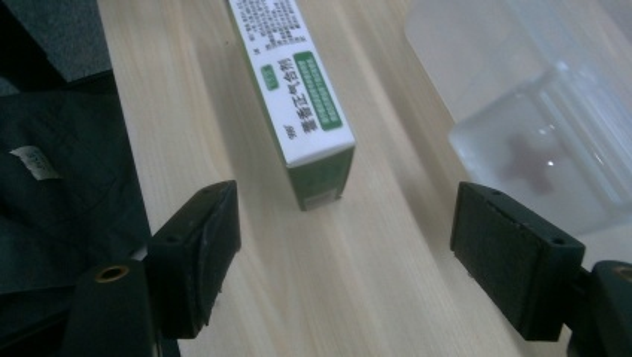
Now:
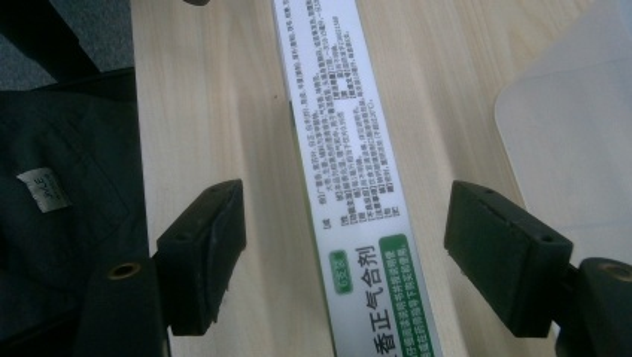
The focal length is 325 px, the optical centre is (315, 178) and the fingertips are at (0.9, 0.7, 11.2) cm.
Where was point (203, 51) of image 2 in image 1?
[161, 15]
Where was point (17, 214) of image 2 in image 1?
[14, 182]
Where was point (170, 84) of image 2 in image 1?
[137, 44]
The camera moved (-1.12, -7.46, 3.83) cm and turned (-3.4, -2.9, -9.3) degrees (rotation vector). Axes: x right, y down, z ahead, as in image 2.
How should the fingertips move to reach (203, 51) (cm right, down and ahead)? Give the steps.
Same point in image 1: (161, 15)
Lens distortion: small
Without the rotation = (161, 15) rotated by (3.4, 2.9, 9.3) degrees = (206, -28)
Shift in y = -28 − 51 = -79 px
Pixels from centre = -28 − 178 = -206 px
Depth = (focal length × move down − pixels from centre × move ahead) / shift = (325 × (-7.46) − (-206) × 3.83) / (-79) = (-2424.5 − (-788.98)) / (-79) = -1635.52 / (-79) = 20.7 cm
Right of the camera = (x − centre x) × depth / focal length = (203 − 315) × 20.7 / 325 = -7.1 cm
Down from the camera = (y − centre y) × depth / focal length = (51 − 178) × 20.7 / 325 = -8.1 cm
Offset = (right, down, depth) − fingertips = (-7.1, -8.1, 20.7) − (0.9, 0.7, 11.2) = (-8.0, -8.8, 9.5) cm
Between the fingers? no
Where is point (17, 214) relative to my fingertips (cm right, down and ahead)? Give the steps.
Same point in image 1: (14, 182)
Lens distortion: small
Without the rotation = (14, 182) rotated by (3.4, 2.9, 9.3) degrees = (46, 117)
Shift in y = 117 − 214 = -97 px
Pixels from centre = 117 − 178 = -61 px
Depth = (focal length × move down − pixels from centre × move ahead) / shift = (325 × (-7.46) − (-61) × 3.83) / (-97) = (-2424.5 − (-233.63)) / (-97) = -2190.87 / (-97) = 22.6 cm
Right of the camera ≈ -20.9 cm
Down from the camera ≈ 2.6 cm
Offset = (right, down, depth) − fingertips = (-20.9, 2.6, 22.6) − (0.9, 0.7, 11.2) = (-21.8, 1.9, 11.4) cm
Between the fingers? no
